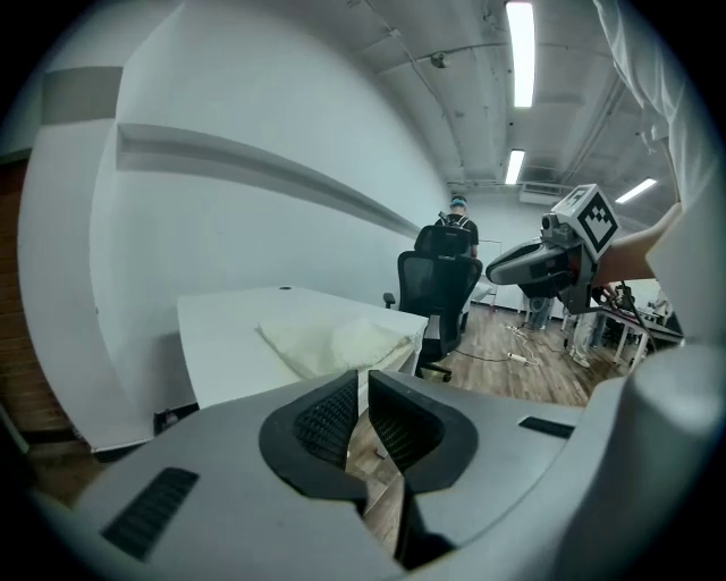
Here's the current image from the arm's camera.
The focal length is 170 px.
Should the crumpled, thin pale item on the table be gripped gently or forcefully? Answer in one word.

Gently

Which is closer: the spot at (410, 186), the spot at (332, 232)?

The spot at (332, 232).

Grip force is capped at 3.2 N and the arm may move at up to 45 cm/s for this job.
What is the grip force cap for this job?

3.2 N

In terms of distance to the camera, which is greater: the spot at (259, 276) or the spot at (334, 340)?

The spot at (259, 276).

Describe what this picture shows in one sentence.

A fisheye view from a gripper shows a white table with a crumpled pale item on it, a black office chair, a second hand-held gripper with a checkered marker, and people in a white-walled room.

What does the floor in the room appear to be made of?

It appears to be made of wood or wood-look planks.

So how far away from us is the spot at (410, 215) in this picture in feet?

7.2 ft.

